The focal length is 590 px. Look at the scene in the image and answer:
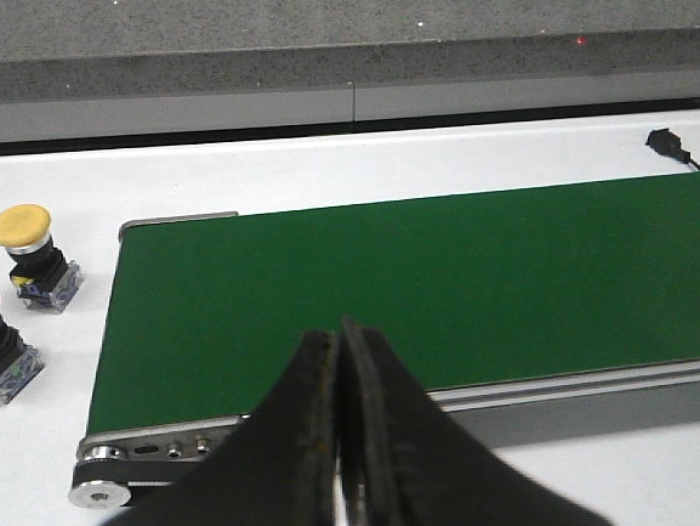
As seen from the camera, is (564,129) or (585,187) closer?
(585,187)

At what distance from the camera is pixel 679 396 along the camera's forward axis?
35.3 cm

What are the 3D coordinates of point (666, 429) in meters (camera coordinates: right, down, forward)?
(0.193, 0.101, 0.376)

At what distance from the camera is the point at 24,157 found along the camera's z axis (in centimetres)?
56.1

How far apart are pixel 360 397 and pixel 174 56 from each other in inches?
19.32

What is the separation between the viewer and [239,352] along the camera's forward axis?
0.331 m

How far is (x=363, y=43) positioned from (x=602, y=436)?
1.193ft

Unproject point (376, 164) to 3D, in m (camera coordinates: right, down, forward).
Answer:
(0.025, -0.093, 0.557)

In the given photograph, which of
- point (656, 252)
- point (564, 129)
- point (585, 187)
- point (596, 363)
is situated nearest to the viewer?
point (596, 363)

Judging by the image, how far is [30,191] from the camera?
52.8 cm

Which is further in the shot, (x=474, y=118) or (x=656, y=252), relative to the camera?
(x=474, y=118)

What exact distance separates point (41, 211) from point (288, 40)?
25.7cm

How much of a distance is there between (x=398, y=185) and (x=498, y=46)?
0.156 metres

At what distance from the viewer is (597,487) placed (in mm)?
352

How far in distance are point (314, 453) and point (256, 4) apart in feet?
1.901

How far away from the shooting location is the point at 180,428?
300 millimetres

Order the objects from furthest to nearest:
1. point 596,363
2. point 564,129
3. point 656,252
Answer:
point 564,129 > point 656,252 > point 596,363

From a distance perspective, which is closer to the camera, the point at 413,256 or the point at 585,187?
the point at 413,256

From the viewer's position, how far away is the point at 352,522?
0.095m

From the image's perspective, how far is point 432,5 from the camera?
0.574m

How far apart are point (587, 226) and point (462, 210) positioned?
0.267 ft

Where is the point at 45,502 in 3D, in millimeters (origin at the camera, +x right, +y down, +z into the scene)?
(-172, 135, 343)

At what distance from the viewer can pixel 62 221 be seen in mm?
501
